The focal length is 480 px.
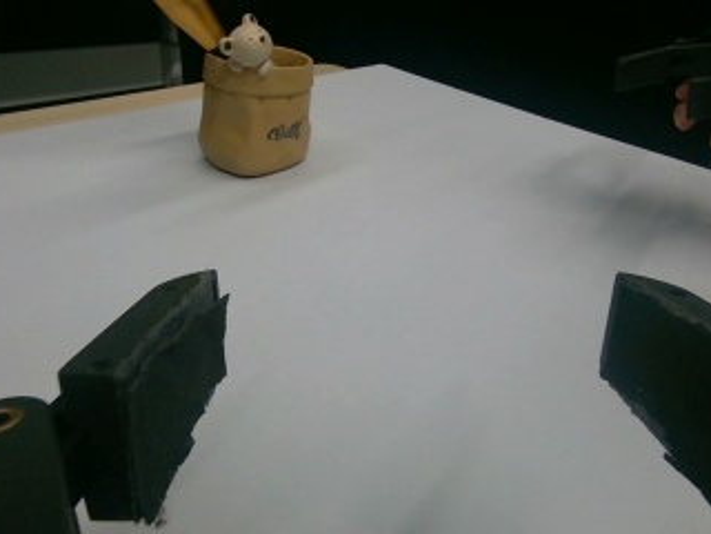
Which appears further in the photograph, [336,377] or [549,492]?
[336,377]

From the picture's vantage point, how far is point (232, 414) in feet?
0.641

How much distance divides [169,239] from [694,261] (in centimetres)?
36.5

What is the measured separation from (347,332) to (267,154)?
169 mm

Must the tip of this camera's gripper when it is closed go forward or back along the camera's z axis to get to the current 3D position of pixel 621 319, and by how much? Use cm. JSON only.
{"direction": "back", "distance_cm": 1.8}

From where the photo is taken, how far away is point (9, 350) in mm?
208

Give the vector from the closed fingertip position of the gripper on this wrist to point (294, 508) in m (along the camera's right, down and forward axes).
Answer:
(-0.034, 0.076, 0.055)

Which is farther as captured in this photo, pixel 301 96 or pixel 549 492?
pixel 301 96

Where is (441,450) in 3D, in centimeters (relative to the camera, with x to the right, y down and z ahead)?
(3.5, 7.4, 19.3)

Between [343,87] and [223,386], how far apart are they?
44.8 cm

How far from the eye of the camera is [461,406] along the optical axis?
21.3 centimetres

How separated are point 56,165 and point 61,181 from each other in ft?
0.076

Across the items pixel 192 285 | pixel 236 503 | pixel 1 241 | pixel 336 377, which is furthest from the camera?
pixel 1 241

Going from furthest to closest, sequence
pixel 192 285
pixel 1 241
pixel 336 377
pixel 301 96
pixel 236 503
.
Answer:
pixel 301 96 → pixel 1 241 → pixel 336 377 → pixel 236 503 → pixel 192 285

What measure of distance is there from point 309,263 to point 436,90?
41.2 cm

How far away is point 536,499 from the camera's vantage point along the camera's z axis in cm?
18.1

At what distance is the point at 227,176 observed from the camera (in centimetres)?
35.7

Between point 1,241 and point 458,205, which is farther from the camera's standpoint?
point 458,205

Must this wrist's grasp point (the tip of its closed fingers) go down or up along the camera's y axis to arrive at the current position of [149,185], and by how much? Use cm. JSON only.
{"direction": "up", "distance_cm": 6.3}

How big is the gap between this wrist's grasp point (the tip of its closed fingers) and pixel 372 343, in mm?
128

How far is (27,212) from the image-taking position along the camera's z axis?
0.290 m

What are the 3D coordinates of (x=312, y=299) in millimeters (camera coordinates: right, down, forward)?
(-23, 17, 260)

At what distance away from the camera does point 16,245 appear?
26.4 centimetres

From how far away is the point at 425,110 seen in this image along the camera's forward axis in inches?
21.21

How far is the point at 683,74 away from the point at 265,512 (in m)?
0.399

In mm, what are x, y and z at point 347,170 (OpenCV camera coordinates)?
(-6, -79, 394)

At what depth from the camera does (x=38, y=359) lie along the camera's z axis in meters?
0.206
